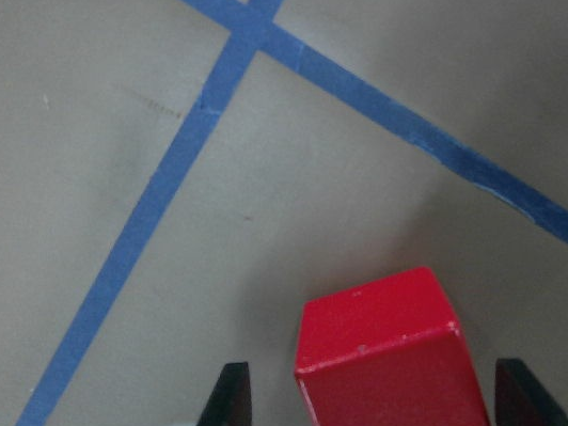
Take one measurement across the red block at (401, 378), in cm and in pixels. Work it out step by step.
Physical size: about 4.7 cm
Edges: (308, 407), (468, 358)
Apparent size = sqrt((468 - 308)^2 + (407 - 358)^2) = 167 px
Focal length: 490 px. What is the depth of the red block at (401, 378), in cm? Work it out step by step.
Depth = focal length * physical size / apparent size = 490 * 4.7 / 167 = 13.8 cm
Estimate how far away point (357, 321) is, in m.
0.156
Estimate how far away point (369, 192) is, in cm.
17.8
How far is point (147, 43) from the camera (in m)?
0.168
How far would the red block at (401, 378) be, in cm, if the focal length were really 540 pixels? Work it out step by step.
Depth = focal length * physical size / apparent size = 540 * 4.7 / 167 = 15.2 cm
